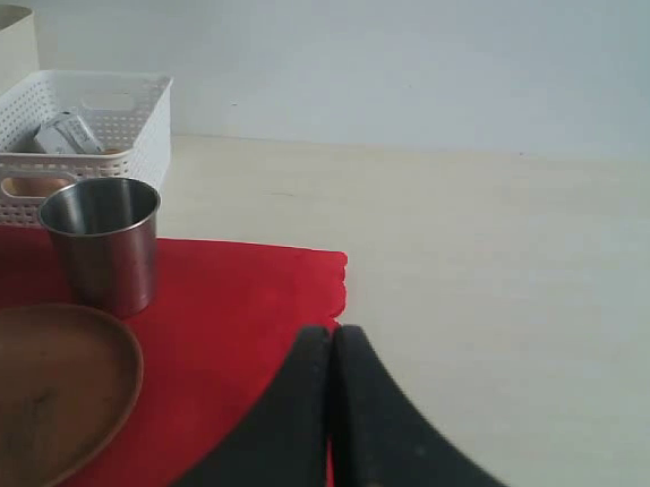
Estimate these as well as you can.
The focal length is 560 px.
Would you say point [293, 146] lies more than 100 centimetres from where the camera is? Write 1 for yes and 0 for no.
0
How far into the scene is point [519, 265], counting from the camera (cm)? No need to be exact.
49 centimetres
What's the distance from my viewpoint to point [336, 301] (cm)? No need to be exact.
43 centimetres
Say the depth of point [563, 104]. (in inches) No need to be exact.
25 inches
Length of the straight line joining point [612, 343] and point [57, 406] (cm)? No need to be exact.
38 centimetres
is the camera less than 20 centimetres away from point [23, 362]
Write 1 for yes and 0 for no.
0
